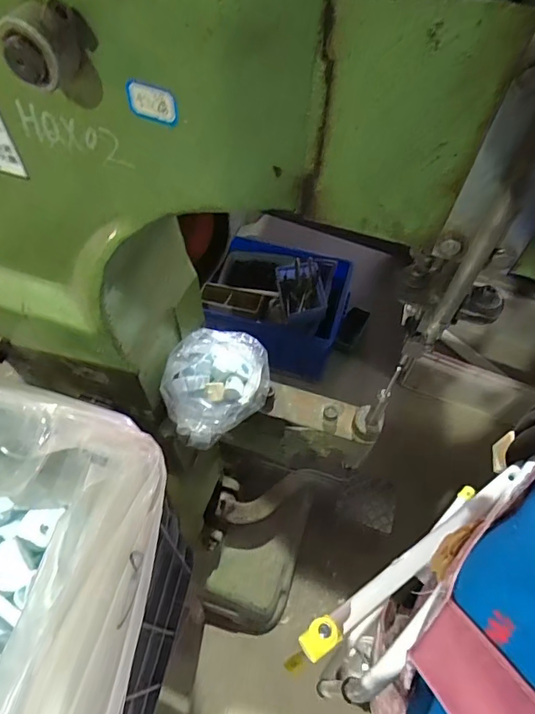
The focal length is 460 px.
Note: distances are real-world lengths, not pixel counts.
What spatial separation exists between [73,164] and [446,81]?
0.216m

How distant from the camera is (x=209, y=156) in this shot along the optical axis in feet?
0.815

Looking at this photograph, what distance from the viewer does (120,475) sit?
35.3 cm

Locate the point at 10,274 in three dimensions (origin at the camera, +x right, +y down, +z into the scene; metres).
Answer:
(-0.239, -0.077, 0.432)

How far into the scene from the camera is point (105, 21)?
0.663ft

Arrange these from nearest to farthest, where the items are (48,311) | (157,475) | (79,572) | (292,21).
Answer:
(292,21), (79,572), (157,475), (48,311)

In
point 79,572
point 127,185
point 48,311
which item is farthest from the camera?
point 48,311

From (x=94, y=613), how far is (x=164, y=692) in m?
1.098

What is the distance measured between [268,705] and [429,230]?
1.326 metres

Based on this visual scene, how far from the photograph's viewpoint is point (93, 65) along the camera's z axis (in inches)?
8.85

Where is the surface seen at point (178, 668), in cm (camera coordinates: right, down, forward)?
(-22.9, 80.2, 119.1)

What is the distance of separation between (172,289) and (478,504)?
0.396 m

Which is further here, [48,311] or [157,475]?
[48,311]

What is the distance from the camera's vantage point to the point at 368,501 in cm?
134.5

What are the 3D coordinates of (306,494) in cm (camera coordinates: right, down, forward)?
(12.1, 42.3, 142.5)

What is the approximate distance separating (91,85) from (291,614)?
1334 millimetres

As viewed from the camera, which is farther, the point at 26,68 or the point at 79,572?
the point at 79,572

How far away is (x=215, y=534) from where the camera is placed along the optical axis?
1199 millimetres

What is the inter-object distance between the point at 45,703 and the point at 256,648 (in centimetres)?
111.4

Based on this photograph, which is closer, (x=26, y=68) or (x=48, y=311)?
(x=26, y=68)

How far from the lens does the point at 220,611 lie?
1224 millimetres

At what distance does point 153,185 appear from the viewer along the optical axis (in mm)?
278

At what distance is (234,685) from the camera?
1.194 meters
